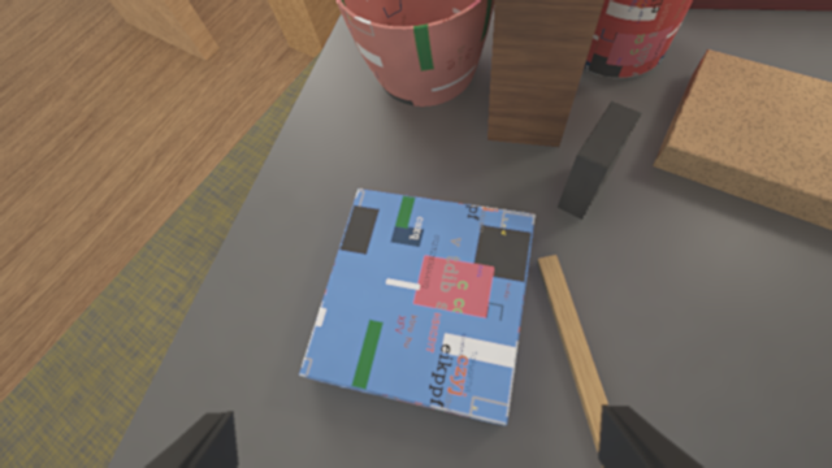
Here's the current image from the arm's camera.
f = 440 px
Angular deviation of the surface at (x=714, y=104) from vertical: 90 deg
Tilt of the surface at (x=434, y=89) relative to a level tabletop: 77 deg
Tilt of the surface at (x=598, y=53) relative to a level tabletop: 90 deg
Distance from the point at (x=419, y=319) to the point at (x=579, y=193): 4 inches
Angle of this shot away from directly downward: 25 deg
